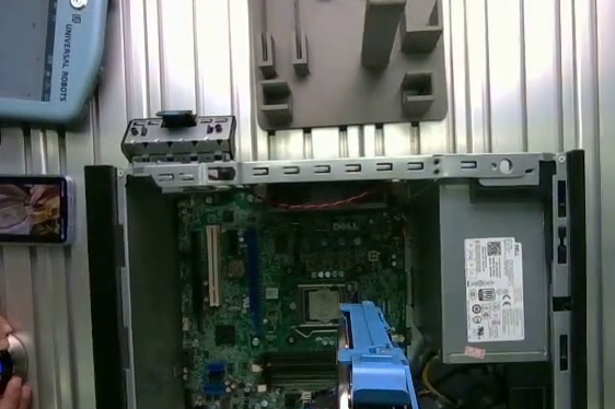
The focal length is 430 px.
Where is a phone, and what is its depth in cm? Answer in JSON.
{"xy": [30, 209], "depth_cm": 47.6}
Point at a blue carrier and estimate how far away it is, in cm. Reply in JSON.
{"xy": [374, 389], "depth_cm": 13.5}
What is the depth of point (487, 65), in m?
0.474
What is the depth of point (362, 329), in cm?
20.5
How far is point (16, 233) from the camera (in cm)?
47.8
